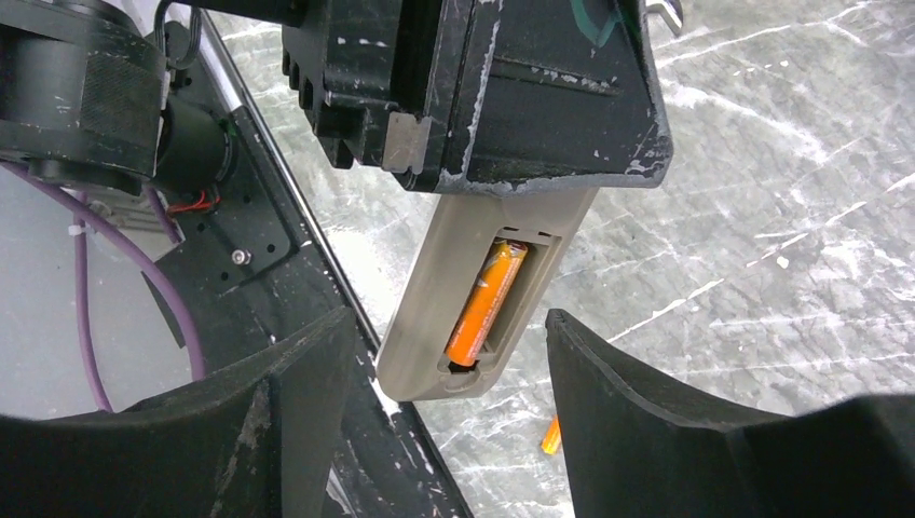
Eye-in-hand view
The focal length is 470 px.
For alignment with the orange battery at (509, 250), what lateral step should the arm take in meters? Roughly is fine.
right: 0.02 m
